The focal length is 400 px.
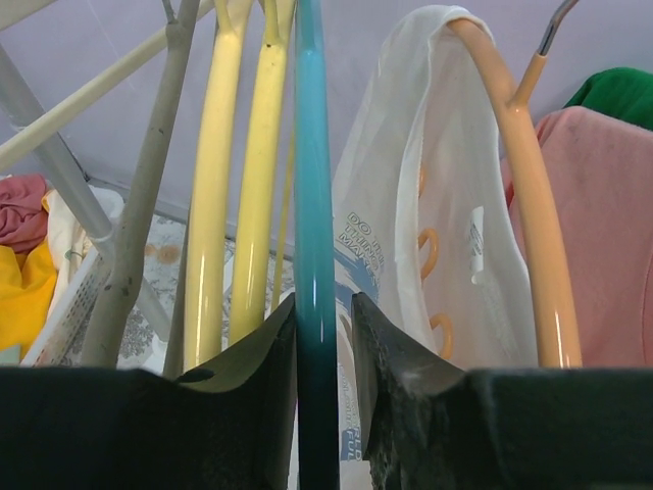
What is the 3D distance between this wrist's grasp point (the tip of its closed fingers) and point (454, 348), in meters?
0.073

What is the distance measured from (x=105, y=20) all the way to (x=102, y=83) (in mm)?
276

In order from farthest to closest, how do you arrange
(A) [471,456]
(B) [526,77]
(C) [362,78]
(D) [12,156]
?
(C) [362,78] > (D) [12,156] > (B) [526,77] > (A) [471,456]

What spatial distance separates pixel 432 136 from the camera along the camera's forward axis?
0.701ft

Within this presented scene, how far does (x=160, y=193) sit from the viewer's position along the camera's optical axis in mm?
718

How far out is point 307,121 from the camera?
0.140 m

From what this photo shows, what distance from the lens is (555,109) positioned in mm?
345

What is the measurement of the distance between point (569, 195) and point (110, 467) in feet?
1.087

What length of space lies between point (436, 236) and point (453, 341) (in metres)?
0.054

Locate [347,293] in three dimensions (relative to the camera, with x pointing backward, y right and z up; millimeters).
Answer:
(-424, 18, -46)

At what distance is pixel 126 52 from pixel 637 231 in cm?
55.5

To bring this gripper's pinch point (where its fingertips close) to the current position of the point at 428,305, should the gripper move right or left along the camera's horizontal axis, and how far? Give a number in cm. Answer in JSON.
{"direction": "right", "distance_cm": 5.1}

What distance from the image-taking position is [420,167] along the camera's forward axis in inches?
8.84

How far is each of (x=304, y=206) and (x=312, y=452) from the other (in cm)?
7.3

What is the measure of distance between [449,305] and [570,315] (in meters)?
0.082

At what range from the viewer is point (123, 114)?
58.2cm

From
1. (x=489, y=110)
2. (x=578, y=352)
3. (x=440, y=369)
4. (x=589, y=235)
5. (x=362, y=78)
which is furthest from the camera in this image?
(x=362, y=78)

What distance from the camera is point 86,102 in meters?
0.260

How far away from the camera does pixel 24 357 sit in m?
0.446

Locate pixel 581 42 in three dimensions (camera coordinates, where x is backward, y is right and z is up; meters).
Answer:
(-0.303, 0.193, 0.159)

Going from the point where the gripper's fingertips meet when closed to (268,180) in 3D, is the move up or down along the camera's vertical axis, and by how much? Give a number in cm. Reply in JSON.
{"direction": "up", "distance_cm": 4.2}

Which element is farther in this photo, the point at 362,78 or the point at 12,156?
the point at 362,78

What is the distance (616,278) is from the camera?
0.245 m

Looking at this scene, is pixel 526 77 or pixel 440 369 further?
pixel 526 77

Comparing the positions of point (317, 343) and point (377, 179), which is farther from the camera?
point (377, 179)

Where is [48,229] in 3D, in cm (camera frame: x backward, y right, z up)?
(-54.0, -38.5, 2.8)

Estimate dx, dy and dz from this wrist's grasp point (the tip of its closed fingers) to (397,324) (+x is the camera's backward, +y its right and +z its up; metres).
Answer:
(-0.048, 0.034, -0.018)
